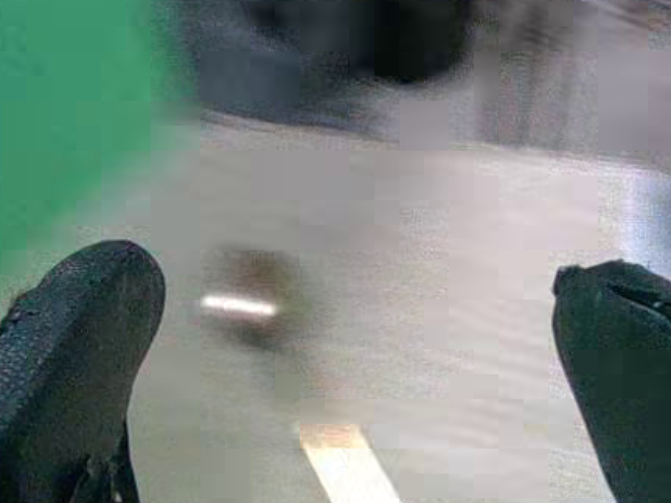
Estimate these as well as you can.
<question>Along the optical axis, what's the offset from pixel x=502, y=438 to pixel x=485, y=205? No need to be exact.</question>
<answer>about 12 centimetres</answer>
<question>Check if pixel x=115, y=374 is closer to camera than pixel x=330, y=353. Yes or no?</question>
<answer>yes</answer>
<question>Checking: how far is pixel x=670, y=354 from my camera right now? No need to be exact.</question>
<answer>about 7 centimetres</answer>
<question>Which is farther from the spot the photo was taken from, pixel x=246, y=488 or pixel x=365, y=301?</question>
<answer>pixel x=365, y=301</answer>
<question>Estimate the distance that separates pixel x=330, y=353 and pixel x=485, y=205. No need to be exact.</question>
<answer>about 14 centimetres</answer>
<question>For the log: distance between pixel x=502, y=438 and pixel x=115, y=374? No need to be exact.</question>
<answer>about 20 centimetres</answer>
